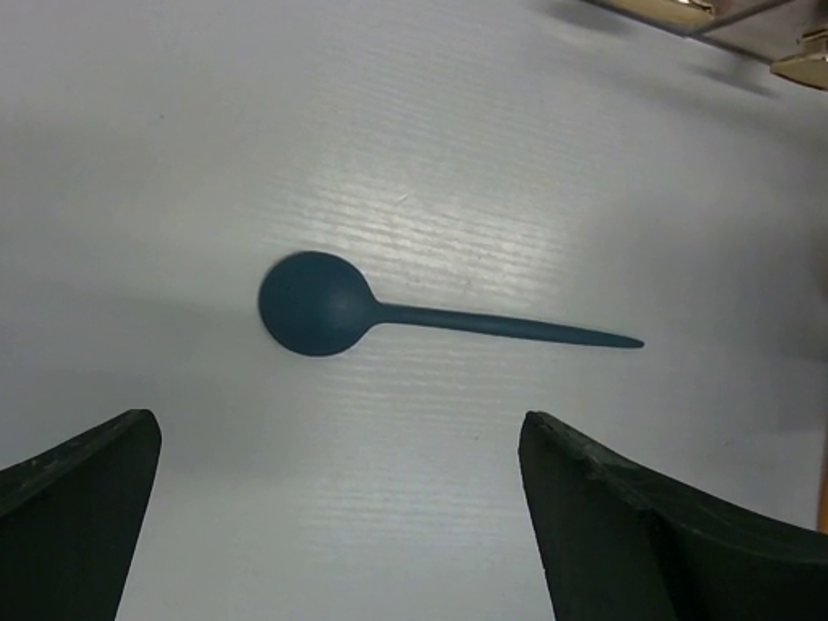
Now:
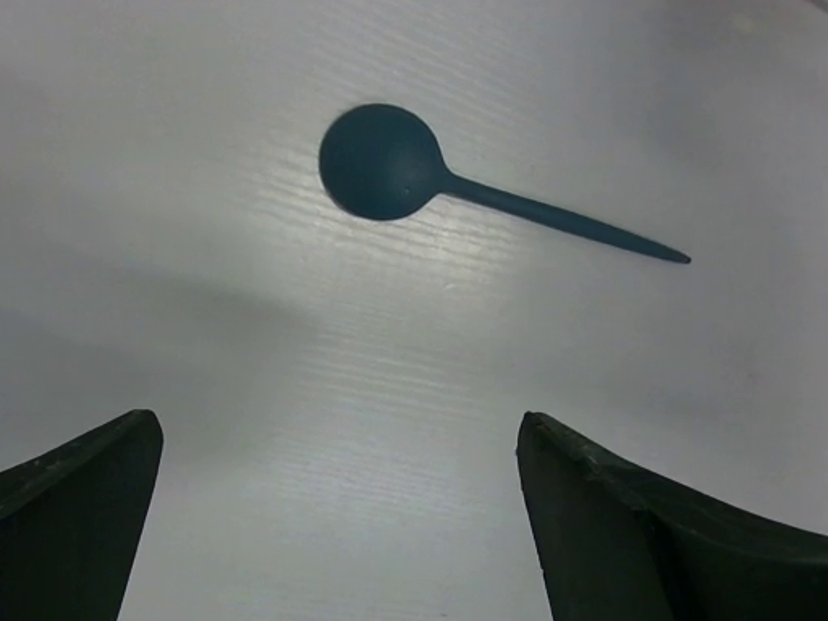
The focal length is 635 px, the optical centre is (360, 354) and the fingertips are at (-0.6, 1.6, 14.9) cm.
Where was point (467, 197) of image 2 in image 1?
[403, 322]
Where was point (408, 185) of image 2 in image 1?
[344, 322]
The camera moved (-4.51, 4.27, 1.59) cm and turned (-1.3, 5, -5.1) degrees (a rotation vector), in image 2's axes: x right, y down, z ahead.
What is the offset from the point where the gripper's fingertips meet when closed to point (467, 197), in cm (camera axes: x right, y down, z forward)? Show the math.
Match in image 1: (403, 322)
Lens distortion: small
With the camera's turn undone = (403, 322) rotated by (1.3, -5, 5.1) degrees = (351, 309)
Parallax in x = 351 − 467 = -116 px
Pixels from centre = 351 − 360 = -9 px
Depth = (focal length × move right − pixels from centre × move ahead) ÷ parallax = (635 × (-4.51) − (-9) × 1.59) ÷ (-116) = (-2863.85 − (-14.31)) ÷ (-116) = -2849.54 ÷ (-116) = 24.6 cm
Right of the camera = (x − centre x) × depth ÷ focal length = (467 − 360) × 24.6 ÷ 635 = 4.1 cm
Down from the camera = (y − centre y) × depth ÷ focal length = (197 − 354) × 24.6 ÷ 635 = -6.1 cm
Offset = (right, down, depth) − fingertips = (4.1, -6.1, 24.6) − (-0.6, 1.6, 14.9) = (4.7, -7.7, 9.7) cm
Between the fingers? no
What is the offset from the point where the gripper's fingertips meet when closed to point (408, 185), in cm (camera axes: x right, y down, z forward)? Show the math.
Match in image 1: (344, 322)
Lens distortion: small
With the camera's turn undone = (344, 322) rotated by (1.3, -5, 5.1) degrees = (292, 304)
Parallax in y = 304 − 185 = 119 px
Pixels from centre = 304 − 354 = -50 px
Depth = (focal length × move down − pixels from centre × move ahead) ÷ parallax = (635 × 4.27 − (-50) × 1.59) ÷ 119 = (2711.45 − (-79.5)) ÷ 119 = 2790.95 ÷ 119 = 23.5 cm
Right of the camera = (x − centre x) × depth ÷ focal length = (408 − 360) × 23.5 ÷ 635 = 1.8 cm
Down from the camera = (y − centre y) × depth ÷ focal length = (185 − 354) × 23.5 ÷ 635 = -6.3 cm
Offset = (right, down, depth) − fingertips = (1.8, -6.3, 23.5) − (-0.6, 1.6, 14.9) = (2.4, -7.9, 8.6) cm
Between the fingers? no
